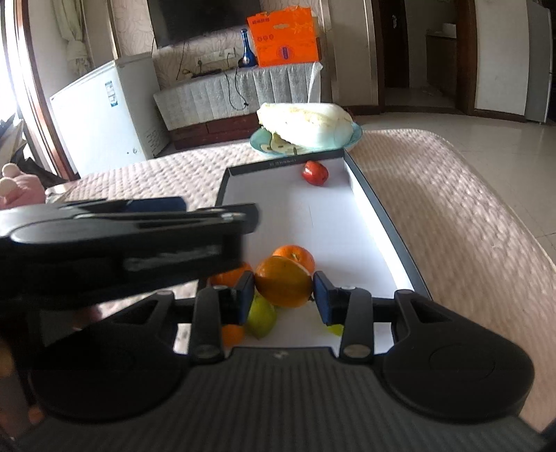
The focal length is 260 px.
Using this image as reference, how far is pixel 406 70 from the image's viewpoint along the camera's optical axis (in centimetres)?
263.5

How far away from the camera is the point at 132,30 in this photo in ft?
5.229

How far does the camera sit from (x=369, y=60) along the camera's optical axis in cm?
171.3

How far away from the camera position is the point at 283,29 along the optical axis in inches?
51.70

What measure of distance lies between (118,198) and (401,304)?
534mm

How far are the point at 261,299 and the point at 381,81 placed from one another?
2.174 metres

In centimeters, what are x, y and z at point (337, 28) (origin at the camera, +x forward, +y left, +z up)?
(157.6, -42.5, 143.0)

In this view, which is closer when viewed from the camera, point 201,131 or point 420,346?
point 420,346

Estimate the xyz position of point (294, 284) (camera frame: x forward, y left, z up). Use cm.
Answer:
(13.6, -0.7, -3.8)

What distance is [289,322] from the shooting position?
0.671ft

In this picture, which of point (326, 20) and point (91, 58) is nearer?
point (326, 20)

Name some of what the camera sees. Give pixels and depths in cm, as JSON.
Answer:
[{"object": "orange", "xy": [284, 282], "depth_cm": 13.6}, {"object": "green fruit", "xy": [262, 318], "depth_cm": 18.6}, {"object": "shallow tray", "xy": [382, 222], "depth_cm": 24.2}, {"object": "red fruit", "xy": [315, 173], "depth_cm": 34.3}]

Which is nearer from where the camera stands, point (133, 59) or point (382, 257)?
point (382, 257)

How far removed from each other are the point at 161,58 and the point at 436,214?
239.6 centimetres

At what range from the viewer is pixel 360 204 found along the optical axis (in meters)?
0.310

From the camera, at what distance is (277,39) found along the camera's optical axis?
4.511 ft

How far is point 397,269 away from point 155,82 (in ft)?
7.549

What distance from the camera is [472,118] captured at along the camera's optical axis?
6.204 feet
